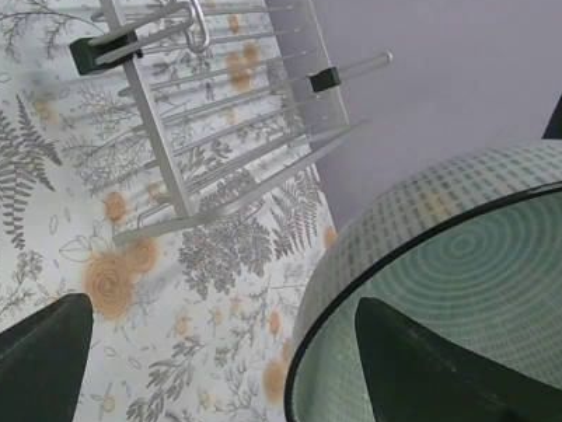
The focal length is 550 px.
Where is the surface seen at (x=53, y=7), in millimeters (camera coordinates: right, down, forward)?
(-151, -136, 360)

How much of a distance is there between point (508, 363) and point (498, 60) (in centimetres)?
49.5

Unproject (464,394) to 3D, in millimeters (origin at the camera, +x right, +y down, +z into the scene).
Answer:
(28, 28, 84)

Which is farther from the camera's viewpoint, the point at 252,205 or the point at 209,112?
the point at 252,205

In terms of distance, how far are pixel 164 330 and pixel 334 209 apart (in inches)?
14.51

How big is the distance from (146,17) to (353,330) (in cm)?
23.7

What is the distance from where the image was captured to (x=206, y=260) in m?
0.456

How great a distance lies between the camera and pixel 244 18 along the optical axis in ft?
1.922

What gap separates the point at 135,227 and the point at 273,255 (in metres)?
0.195

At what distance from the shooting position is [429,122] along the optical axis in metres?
0.644

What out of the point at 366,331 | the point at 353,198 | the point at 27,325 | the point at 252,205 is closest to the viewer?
the point at 27,325

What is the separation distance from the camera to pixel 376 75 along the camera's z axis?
0.651m

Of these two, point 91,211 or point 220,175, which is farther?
point 220,175

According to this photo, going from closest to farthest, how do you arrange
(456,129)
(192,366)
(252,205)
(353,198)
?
(192,366)
(252,205)
(456,129)
(353,198)

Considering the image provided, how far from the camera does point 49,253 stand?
1.052 feet

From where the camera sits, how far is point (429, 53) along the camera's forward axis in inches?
24.48

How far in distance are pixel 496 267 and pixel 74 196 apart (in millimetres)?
266

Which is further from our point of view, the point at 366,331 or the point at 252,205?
the point at 252,205

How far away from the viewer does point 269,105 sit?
60.0 centimetres

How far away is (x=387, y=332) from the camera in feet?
0.400

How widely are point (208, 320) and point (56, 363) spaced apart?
0.333 meters

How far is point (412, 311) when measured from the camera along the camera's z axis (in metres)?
0.171

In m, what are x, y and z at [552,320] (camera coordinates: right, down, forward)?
(0.082, 0.033, 0.172)
